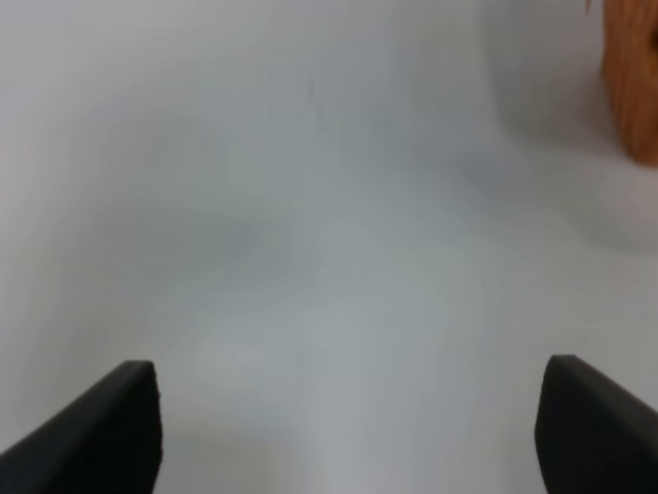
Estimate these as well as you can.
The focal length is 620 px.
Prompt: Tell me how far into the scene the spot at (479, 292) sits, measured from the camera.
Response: about 40.9 cm

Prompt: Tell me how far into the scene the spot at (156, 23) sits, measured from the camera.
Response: about 51.9 cm

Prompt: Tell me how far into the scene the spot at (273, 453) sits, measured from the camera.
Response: about 35.5 cm

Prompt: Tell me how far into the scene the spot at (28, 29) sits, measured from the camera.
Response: about 51.2 cm

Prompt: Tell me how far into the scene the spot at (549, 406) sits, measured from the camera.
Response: about 11.9 cm

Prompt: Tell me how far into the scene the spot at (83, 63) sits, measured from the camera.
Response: about 49.6 cm

